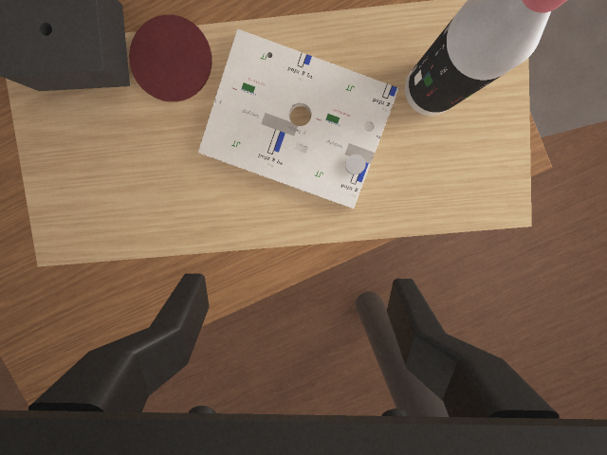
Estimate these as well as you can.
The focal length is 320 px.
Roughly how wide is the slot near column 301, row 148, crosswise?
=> 0.8 centimeters
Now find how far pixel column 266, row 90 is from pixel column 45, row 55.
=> 23.1 centimeters
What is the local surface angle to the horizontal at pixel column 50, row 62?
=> 0 degrees
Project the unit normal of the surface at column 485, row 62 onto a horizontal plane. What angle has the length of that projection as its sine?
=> 64 degrees
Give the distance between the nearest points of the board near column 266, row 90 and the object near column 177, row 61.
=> 2.0 centimeters
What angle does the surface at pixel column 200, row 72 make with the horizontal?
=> 0 degrees
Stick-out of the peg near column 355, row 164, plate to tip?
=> 0.8 centimeters
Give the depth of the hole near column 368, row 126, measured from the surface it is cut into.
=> 0.4 centimeters
